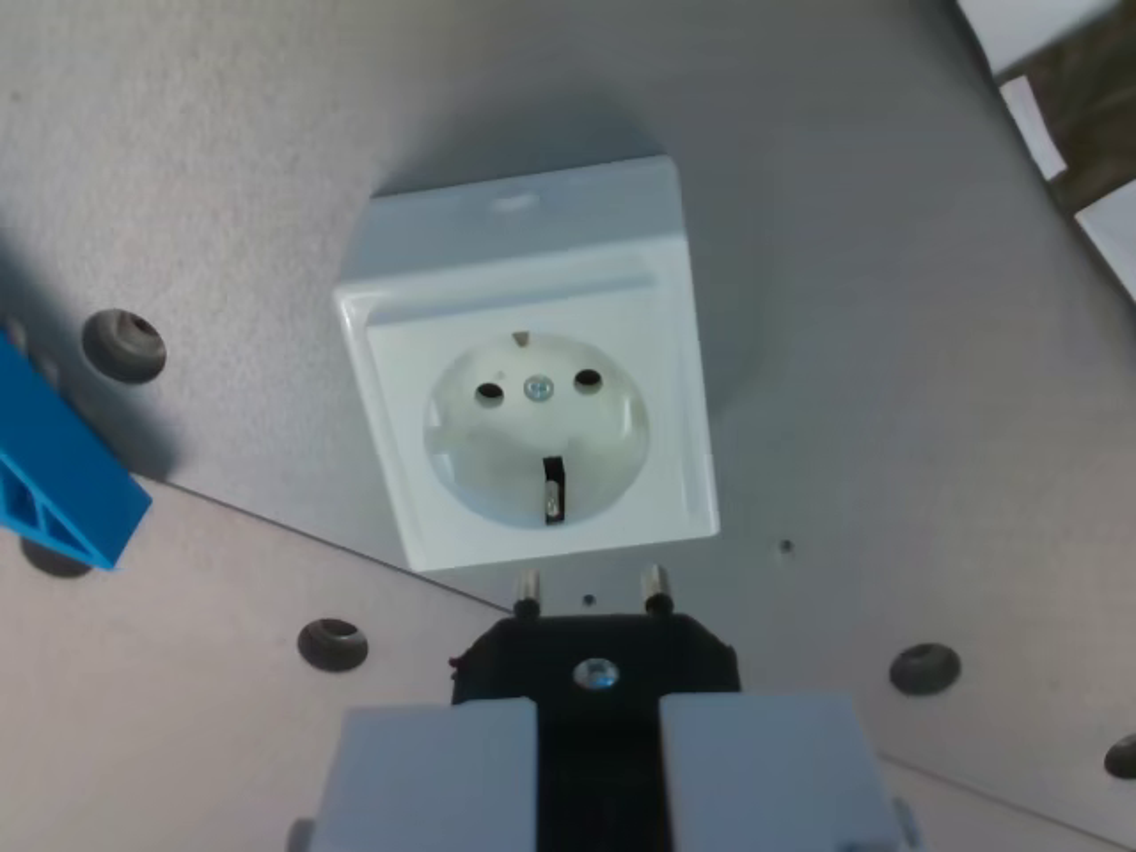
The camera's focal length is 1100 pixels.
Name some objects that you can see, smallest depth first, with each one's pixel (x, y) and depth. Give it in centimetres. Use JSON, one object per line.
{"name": "white power socket", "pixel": [524, 352], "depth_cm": 19.8}
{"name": "blue plastic part", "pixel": [61, 489], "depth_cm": 22.5}

